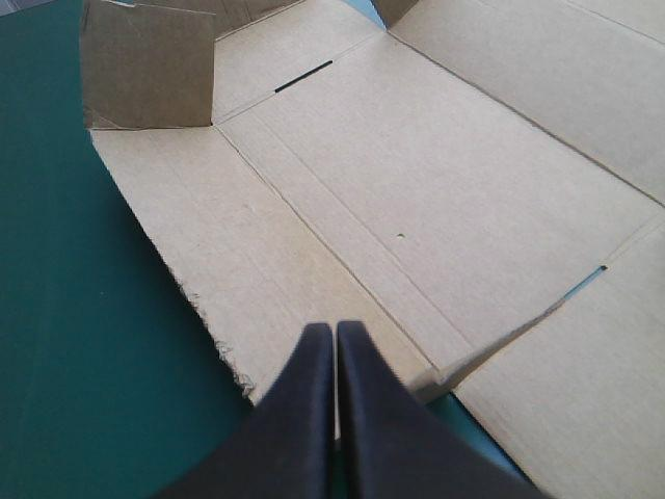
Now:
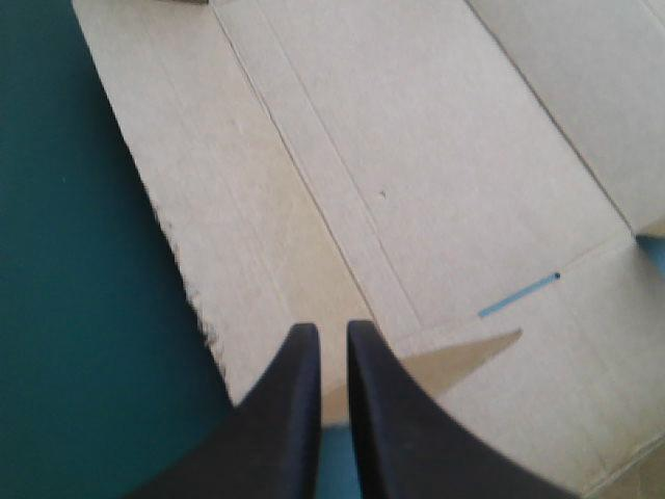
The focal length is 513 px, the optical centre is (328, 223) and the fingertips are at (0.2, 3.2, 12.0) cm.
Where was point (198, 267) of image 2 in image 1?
[228, 326]
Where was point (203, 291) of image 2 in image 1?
[235, 347]
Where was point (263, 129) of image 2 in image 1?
[275, 206]
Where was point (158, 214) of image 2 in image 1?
[183, 289]
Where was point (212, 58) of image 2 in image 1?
[221, 162]
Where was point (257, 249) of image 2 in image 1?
[284, 303]
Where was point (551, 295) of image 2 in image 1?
[603, 288]
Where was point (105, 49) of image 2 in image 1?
[124, 171]
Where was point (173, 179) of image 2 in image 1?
[194, 258]
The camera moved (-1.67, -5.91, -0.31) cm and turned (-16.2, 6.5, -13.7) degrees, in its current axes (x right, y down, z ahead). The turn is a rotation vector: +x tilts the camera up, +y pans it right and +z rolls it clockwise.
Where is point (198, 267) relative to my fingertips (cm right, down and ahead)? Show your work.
Same point in image 1: (228, 326)
Lens distortion: small
Without the rotation = (228, 326) rotated by (16.2, -6.5, 13.7) degrees = (163, 147)
Shift in y = 147 - 267 = -120 px
Pixels from centre = 147 - 223 = -76 px
Depth = (focal length * move down - pixels from centre * move ahead) / shift = (513 * (-5.91) - (-76) * (-0.31)) / (-120) = (-3031.83 - 23.56) / (-120) = -3055.39 / (-120) = 25.5 cm
Right of the camera = (x - centre x) * depth / focal length = (198 - 328) * 25.5 / 513 = -6.5 cm
Down from the camera = (y - centre y) * depth / focal length = (267 - 223) * 25.5 / 513 = 2.2 cm
Offset = (right, down, depth) - fingertips = (-6.5, 2.2, 25.5) - (0.2, 3.2, 12.0) = (-6.7, -1.0, 13.5) cm
Is that point where the fingertips would close? no
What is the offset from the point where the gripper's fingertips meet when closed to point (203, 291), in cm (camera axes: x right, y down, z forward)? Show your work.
Same point in image 1: (235, 347)
Lens distortion: small
Without the rotation = (235, 347) rotated by (16.2, -6.5, 13.7) degrees = (166, 170)
Shift in y = 170 - 291 = -121 px
Pixels from centre = 170 - 223 = -53 px
Depth = (focal length * move down - pixels from centre * move ahead) / shift = (513 * (-5.91) - (-53) * (-0.31)) / (-121) = (-3031.83 - 16.43) / (-121) = -3048.26 / (-121) = 25.2 cm
Right of the camera = (x - centre x) * depth / focal length = (203 - 328) * 25.2 / 513 = -6.1 cm
Down from the camera = (y - centre y) * depth / focal length = (291 - 223) * 25.2 / 513 = 3.3 cm
Offset = (right, down, depth) - fingertips = (-6.1, 3.3, 25.2) - (0.2, 3.2, 12.0) = (-6.3, 0.1, 13.2) cm
Is that point where the fingertips would close? no
